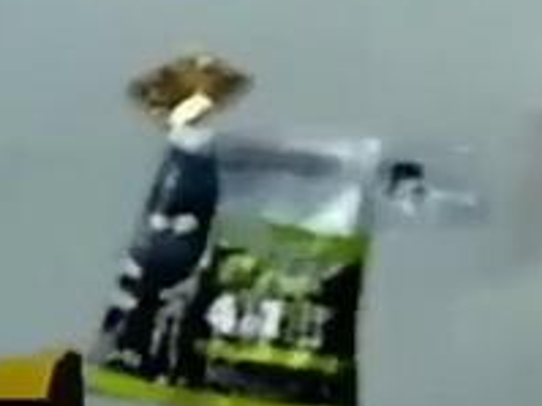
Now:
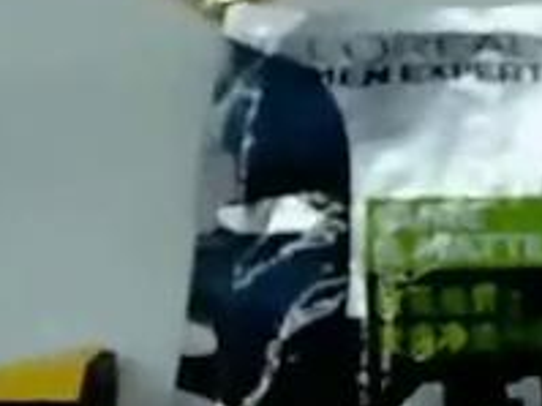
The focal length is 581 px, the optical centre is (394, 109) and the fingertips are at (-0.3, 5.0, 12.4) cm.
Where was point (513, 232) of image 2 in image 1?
[289, 244]
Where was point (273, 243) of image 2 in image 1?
[175, 232]
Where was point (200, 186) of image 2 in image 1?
[143, 207]
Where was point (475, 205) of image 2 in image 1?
[273, 229]
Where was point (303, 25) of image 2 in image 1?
[211, 139]
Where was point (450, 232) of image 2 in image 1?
[256, 238]
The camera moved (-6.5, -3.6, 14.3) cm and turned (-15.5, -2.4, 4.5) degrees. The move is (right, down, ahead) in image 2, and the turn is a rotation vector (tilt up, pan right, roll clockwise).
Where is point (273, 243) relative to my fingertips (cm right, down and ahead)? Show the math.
Same point in image 1: (175, 232)
Lens distortion: too large to triangulate
Depth by eye ~ 13.0 cm
Right of the camera = (x - centre x) * depth / focal length = (273 - 394) * 13.0 / 581 = -2.7 cm
Down from the camera = (y - centre y) * depth / focal length = (243 - 109) * 13.0 / 581 = 3.0 cm
From the fingertips = (right, down, depth) - fingertips = (-2.7, 3.0, 13.0) - (-0.3, 5.0, 12.4) = (-2.4, -2.0, 0.6) cm
If I closed now, would that point be between the fingertips? no
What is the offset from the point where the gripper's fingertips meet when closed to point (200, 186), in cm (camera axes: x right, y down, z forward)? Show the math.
Same point in image 1: (143, 207)
Lens distortion: too large to triangulate
Depth by eye ~ 14.1 cm
Right of the camera ~ -5.0 cm
Down from the camera ~ 2.0 cm
From the fingertips = (right, down, depth) - fingertips = (-5.0, 2.0, 14.1) - (-0.3, 5.0, 12.4) = (-4.7, -3.0, 1.7) cm
If I closed now, would that point be between the fingertips? no
